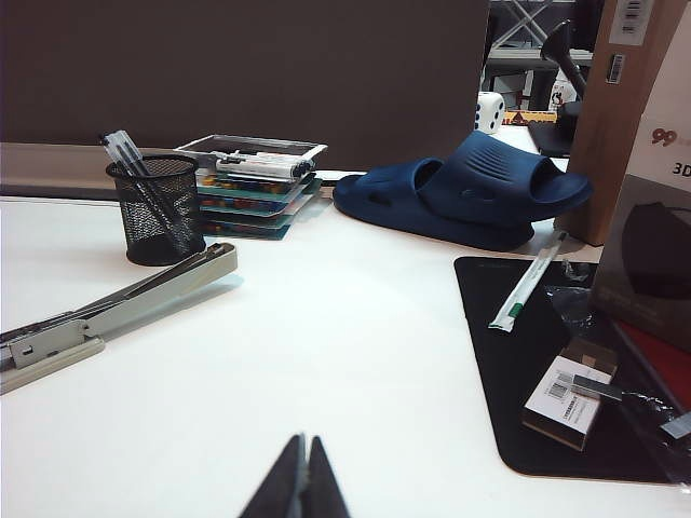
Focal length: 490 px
the stapler at (104, 314) distance from fingertips (cm):
35.1
